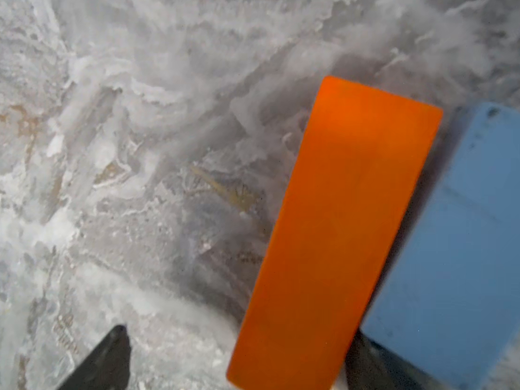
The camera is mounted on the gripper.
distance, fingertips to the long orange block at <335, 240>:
43 mm
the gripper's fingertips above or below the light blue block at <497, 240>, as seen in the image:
below
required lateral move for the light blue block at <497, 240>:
right
